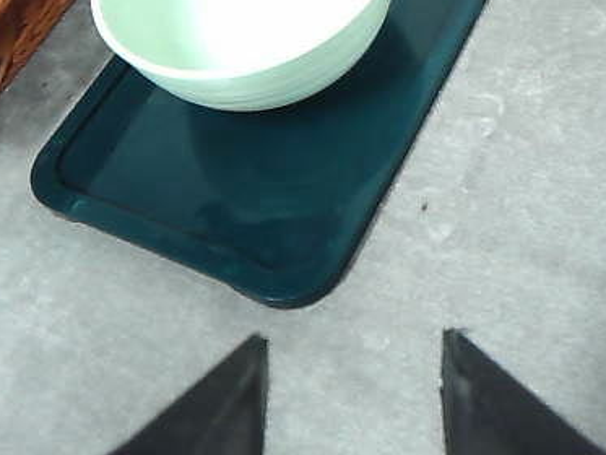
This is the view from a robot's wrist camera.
Question: How far off is the tray near (x=291, y=184) from whoever took this picture, in cm?
Answer: 31.8 centimetres.

Question: how far away is pixel (x=272, y=441) from the camera in this shot
(in cm)
Answer: 27.6 centimetres.

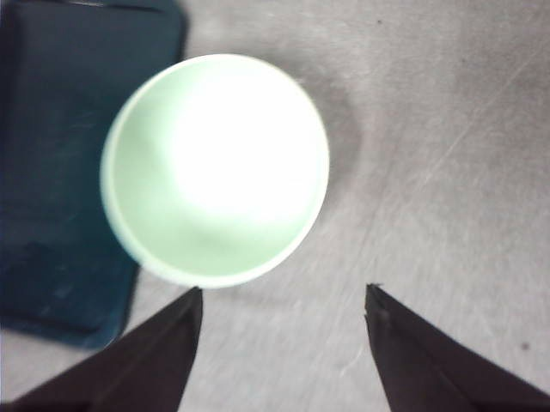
Question: How far off is the tray near (x=60, y=172) from whoever took this picture, in cm?
Answer: 30.0 centimetres.

Question: how far away is the bowl near (x=216, y=170) from the camera in this shot
(in cm)
Answer: 28.9 centimetres.

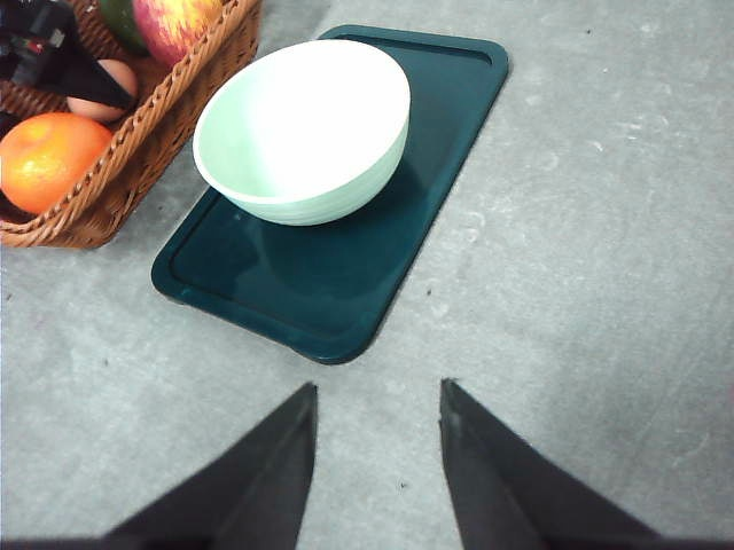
Question: How far off is the dark tray near (x=345, y=285) from whoever took this picture, in cm?
Answer: 31.3 centimetres.

Question: how far away is the wicker basket near (x=171, y=114) from the camera in this shot
(in cm)
Answer: 38.0 centimetres.

